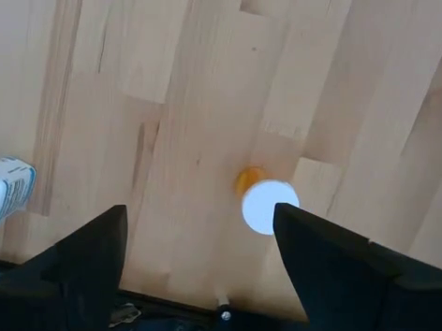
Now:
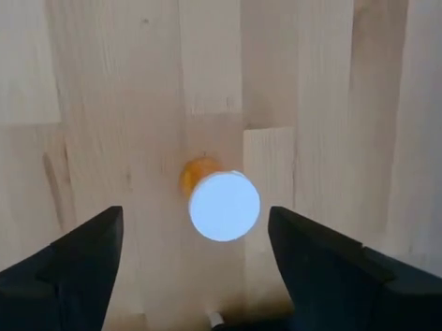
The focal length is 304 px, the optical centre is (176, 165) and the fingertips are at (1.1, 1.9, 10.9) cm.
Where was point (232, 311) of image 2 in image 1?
[238, 299]
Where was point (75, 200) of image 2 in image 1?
[151, 167]
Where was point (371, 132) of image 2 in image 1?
[409, 193]
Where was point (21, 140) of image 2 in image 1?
[129, 108]
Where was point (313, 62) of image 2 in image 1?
[378, 120]
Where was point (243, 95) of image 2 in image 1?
[311, 129]
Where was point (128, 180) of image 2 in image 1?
[197, 165]
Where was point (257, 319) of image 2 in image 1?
[257, 312]
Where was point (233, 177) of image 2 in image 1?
[285, 186]
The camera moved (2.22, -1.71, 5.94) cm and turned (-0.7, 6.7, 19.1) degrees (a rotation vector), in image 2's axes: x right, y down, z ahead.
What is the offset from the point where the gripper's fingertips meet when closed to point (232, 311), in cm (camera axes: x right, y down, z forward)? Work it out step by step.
In image 1: (238, 299)
Lens distortion: small
With the camera's turn undone = (238, 299) rotated by (0.7, -6.7, -19.1) degrees = (240, 270)
Shift in y = 270 − 311 = -41 px
Pixels from centre = 270 − 165 = 105 px
Depth = (focal length × move down − pixels from centre × move ahead) / shift = (304 × (-1.71) − 105 × 5.94) / (-41) = (-519.84 − 623.7) / (-41) = -1143.54 / (-41) = 27.9 cm
Right of the camera ≈ 5.2 cm
Down from the camera ≈ 13.5 cm
From the fingertips = (right, down, depth) − fingertips = (5.2, 13.5, 27.9) − (1.1, 1.9, 10.9) = (4.1, 11.6, 17.0) cm
Would closing now pinch that exact spot? no
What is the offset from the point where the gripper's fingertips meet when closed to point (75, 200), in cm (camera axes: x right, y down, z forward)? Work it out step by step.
In image 1: (151, 167)
Lens distortion: small
With the camera's turn undone = (151, 167) rotated by (0.7, -6.7, -19.1) degrees = (117, 177)
Shift in x = 117 − 75 = 42 px
Pixels from centre = 117 − 176 = -59 px
Depth = (focal length × move right − pixels from centre × move ahead) / shift = (304 × 2.22 − (-59) × 5.94) / 42 = (674.88 − (-350.46)) / 42 = 1025.34 / 42 = 24.4 cm
Right of the camera = (x − centre x) × depth / focal length = (75 − 176) × 24.4 / 304 = -8.1 cm
Down from the camera = (y − centre y) × depth / focal length = (200 − 165) × 24.4 / 304 = 2.8 cm
From the fingertips = (right, down, depth) − fingertips = (-8.1, 2.8, 24.4) − (1.1, 1.9, 10.9) = (-9.2, 0.9, 13.5) cm
Would closing now pinch that exact spot? no
